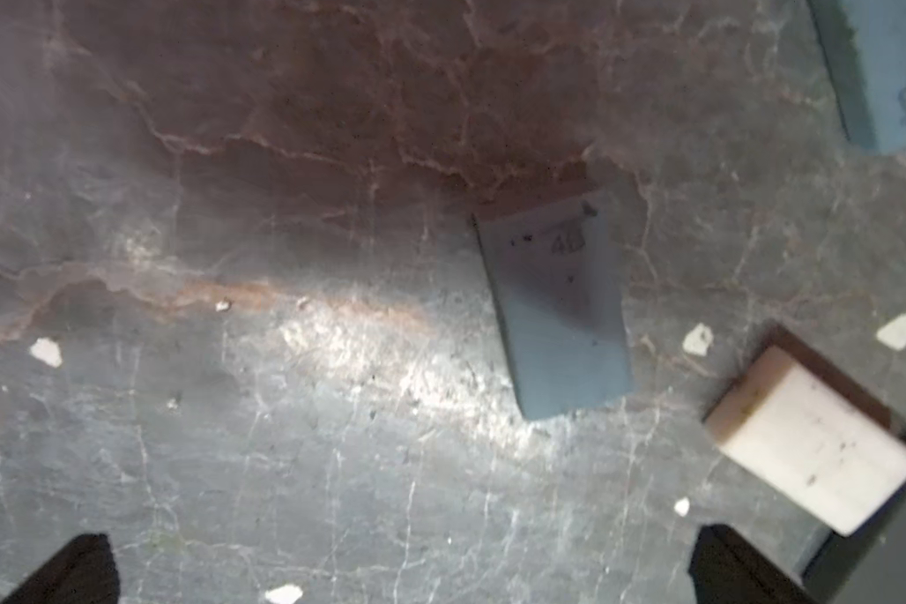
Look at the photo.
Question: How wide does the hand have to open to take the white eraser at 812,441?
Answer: 2.5 centimeters

